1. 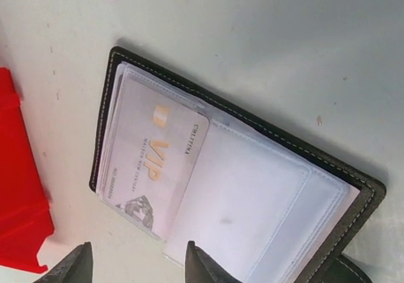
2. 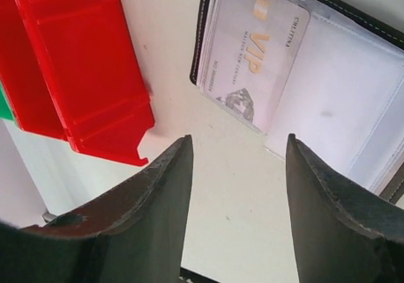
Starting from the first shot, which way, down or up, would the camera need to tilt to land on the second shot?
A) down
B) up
A)
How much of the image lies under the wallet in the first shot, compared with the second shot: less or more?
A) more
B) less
B)
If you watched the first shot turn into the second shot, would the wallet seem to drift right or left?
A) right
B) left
A)
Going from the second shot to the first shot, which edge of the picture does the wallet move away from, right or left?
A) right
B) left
A)
